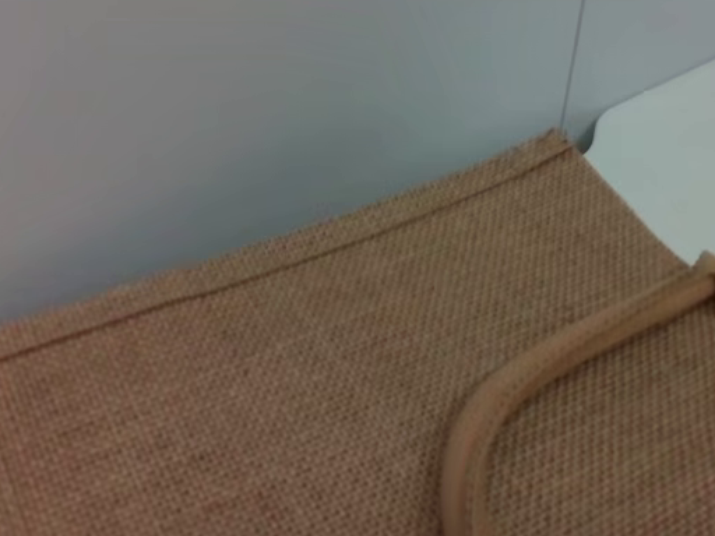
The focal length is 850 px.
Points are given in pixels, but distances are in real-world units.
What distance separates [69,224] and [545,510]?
167 millimetres

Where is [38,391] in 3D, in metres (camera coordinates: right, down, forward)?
(-0.096, 0.037, 0.259)

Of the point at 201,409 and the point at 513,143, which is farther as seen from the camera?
the point at 513,143

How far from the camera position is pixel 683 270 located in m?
0.303

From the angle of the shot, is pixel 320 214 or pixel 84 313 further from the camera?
pixel 320 214

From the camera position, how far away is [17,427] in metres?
0.250

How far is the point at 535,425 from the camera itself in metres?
0.251

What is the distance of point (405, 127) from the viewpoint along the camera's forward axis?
1.167ft

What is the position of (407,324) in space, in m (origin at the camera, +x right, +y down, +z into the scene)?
(0.016, 0.019, 0.282)

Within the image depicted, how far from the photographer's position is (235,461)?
242 millimetres

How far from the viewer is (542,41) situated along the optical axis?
391 mm

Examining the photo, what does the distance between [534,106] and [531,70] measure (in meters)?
0.020

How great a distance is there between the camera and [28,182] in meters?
0.256

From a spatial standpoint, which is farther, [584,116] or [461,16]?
[584,116]

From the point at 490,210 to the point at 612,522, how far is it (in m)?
0.133

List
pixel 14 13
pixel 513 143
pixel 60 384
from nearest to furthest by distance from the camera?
pixel 14 13, pixel 60 384, pixel 513 143

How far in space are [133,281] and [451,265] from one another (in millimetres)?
112

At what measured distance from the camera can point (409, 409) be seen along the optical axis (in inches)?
10.04

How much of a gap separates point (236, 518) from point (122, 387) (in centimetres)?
5.9

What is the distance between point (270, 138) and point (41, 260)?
0.090 metres

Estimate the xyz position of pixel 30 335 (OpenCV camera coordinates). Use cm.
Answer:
(-10.3, 2.1, 27.0)

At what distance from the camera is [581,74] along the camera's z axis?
0.426 metres

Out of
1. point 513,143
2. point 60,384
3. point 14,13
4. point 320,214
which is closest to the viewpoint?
point 14,13
